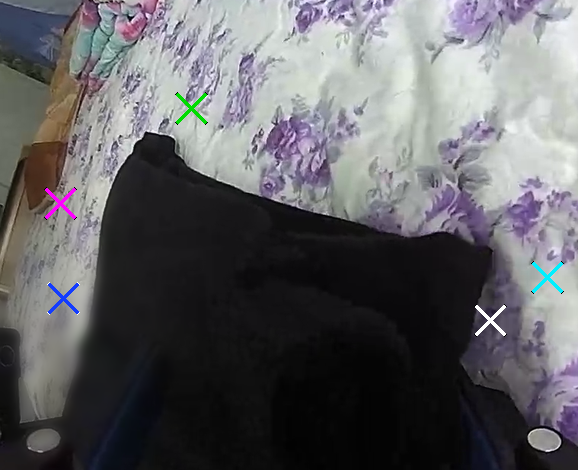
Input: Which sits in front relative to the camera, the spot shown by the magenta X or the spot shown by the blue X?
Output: spot shown by the blue X
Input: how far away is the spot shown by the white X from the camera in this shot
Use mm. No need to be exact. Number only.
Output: 93
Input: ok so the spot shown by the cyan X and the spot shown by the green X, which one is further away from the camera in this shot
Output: spot shown by the green X
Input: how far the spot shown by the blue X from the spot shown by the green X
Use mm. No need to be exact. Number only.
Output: 295
